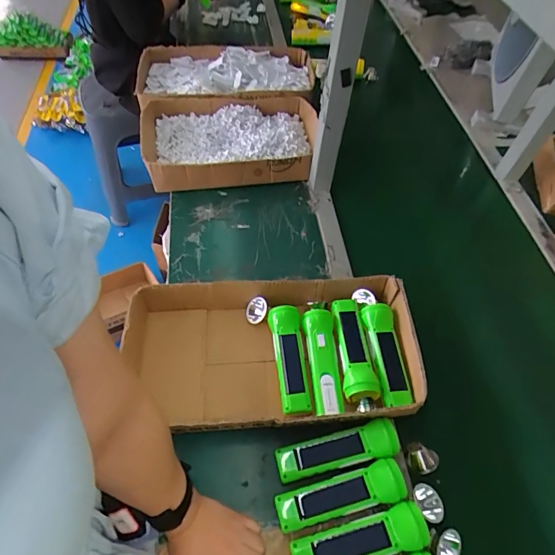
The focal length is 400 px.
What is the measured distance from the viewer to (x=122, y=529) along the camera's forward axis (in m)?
0.45

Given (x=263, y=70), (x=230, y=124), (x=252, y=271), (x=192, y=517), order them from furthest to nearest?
(x=263, y=70)
(x=230, y=124)
(x=252, y=271)
(x=192, y=517)

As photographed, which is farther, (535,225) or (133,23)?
(133,23)

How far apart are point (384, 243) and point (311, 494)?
1.00 meters

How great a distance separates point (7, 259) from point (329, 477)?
1.532ft

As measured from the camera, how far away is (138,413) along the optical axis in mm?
352

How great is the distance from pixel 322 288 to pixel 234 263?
177mm

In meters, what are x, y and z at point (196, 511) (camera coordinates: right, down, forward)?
(-0.096, 0.280, 0.480)

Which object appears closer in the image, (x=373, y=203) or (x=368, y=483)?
(x=368, y=483)

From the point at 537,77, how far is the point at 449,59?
18.04 inches

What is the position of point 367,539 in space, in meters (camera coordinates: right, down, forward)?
(0.106, 0.310, 0.475)

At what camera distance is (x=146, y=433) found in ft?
1.21

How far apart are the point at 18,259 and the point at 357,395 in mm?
482

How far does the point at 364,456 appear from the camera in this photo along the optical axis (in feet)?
1.72

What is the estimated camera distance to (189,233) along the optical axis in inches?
30.79

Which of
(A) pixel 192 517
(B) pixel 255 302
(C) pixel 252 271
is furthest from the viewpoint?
(C) pixel 252 271

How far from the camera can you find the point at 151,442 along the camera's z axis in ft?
1.25

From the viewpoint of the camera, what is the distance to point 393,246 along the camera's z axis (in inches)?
53.49

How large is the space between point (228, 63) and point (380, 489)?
3.257 feet

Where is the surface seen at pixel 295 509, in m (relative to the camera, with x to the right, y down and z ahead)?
(0.023, 0.287, 0.495)

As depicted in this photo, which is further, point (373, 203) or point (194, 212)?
point (373, 203)

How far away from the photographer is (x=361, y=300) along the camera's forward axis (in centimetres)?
67.1

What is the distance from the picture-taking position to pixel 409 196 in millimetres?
1202
